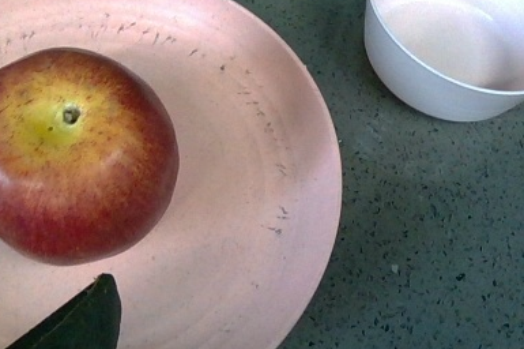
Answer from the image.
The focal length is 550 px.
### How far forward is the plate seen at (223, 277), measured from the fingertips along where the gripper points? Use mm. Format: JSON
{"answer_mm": 106}

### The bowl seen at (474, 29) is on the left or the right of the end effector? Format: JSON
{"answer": "right"}

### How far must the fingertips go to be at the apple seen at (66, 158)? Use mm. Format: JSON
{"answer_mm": 111}

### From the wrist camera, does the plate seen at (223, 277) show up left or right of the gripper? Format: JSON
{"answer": "left"}

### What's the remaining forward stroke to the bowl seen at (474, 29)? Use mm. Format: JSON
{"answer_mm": 259}

